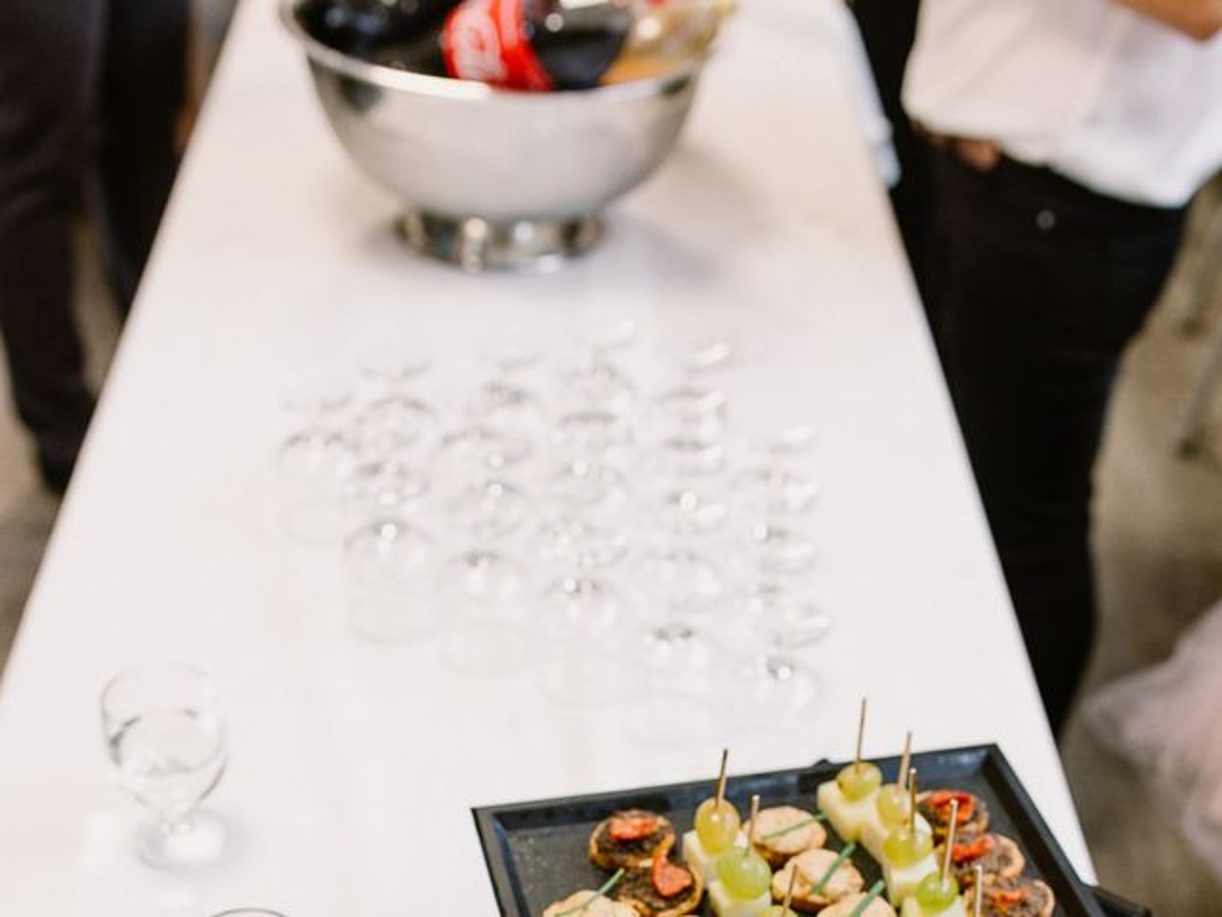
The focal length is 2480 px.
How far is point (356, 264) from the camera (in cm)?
156.4
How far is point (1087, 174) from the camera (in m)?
1.495
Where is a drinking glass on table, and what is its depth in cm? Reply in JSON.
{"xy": [168, 757], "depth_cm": 114.2}
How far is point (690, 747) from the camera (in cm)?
119.3
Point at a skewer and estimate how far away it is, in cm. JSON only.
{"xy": [949, 841], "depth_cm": 102.3}
